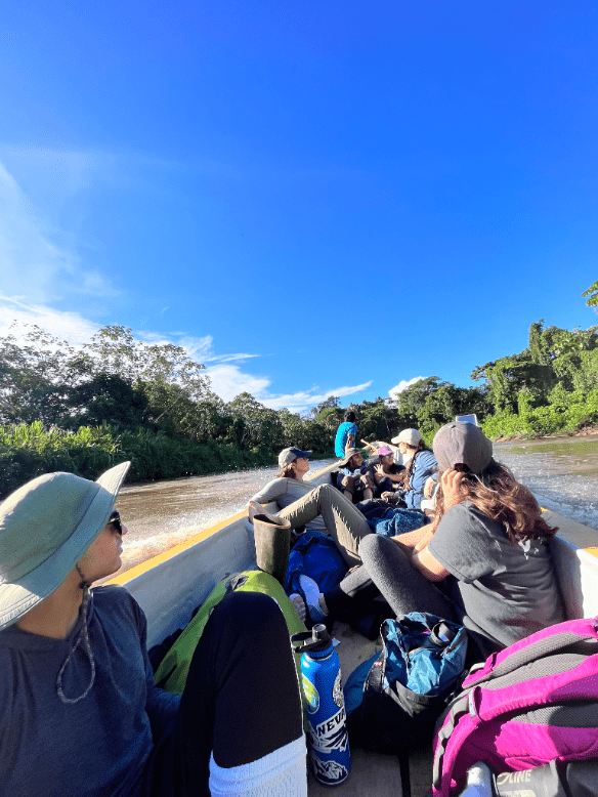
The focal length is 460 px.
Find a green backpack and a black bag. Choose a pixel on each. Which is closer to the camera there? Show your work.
Green backpack: at (197, 625), depth ≈ 100.3 cm
Black bag: at (406, 683), depth ≈ 83.1 cm
Comparison: 83.1 < 100.3
Closer: black bag
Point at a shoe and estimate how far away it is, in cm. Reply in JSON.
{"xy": [311, 598], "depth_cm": 131.4}
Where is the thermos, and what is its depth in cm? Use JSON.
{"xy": [324, 705], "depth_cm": 78.7}
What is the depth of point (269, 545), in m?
1.393
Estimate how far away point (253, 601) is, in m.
0.630
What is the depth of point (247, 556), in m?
1.664
